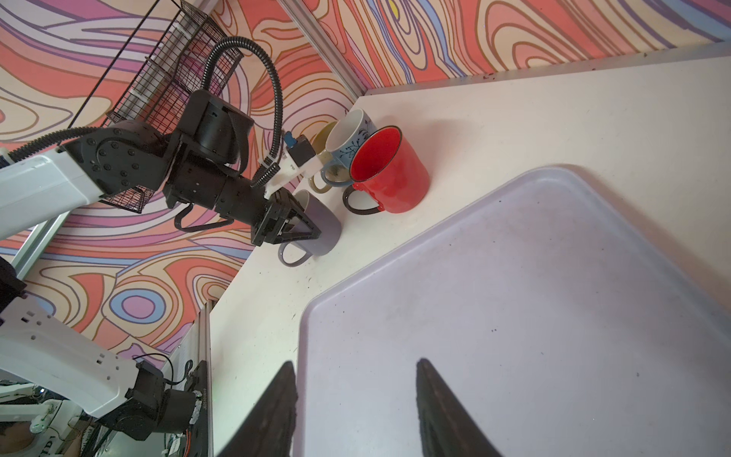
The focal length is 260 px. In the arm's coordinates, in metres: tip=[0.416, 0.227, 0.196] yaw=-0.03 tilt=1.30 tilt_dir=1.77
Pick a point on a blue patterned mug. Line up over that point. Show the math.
Blue patterned mug: at (352, 136)
Where the gripper would land: (494, 427)
Offset right in the picture ≈ -0.050 m
Offset up in the picture ≈ 0.321 m
Picture right, in the arm's axes = (cos(yaw), sin(yaw)) = (cos(-0.03), sin(-0.03)) = (1.000, -0.030)
Picture up, in the arm's axes = (-sin(yaw), cos(yaw)) = (0.030, 1.000)
Move = offset right · picture right + offset up · picture up = -0.050 · (1.000, -0.030) + 0.321 · (0.030, 1.000) = (-0.040, 0.323) m
Target = tip + move = (0.416, 0.227) + (-0.040, 0.323) = (0.376, 0.550) m
Length of the move = √((-0.040)² + 0.323²) = 0.325 m
Lined up already (within 0.02 m)? 0.325 ≥ 0.02, so no
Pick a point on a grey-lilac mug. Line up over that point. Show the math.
Grey-lilac mug: at (330, 226)
Where the gripper would land: (494, 427)
Offset right in the picture ≈ -0.163 m
Offset up in the picture ≈ 0.278 m
Picture right, in the arm's axes = (cos(yaw), sin(yaw)) = (cos(-0.03), sin(-0.03)) = (1.000, -0.030)
Picture up, in the arm's axes = (-sin(yaw), cos(yaw)) = (0.030, 1.000)
Move = offset right · picture right + offset up · picture up = -0.163 · (1.000, -0.030) + 0.278 · (0.030, 1.000) = (-0.155, 0.283) m
Target = tip + move = (0.416, 0.227) + (-0.155, 0.283) = (0.261, 0.510) m
Length of the move = √((-0.155)² + 0.283²) = 0.323 m
Lined up already (within 0.02 m)? 0.323 ≥ 0.02, so no
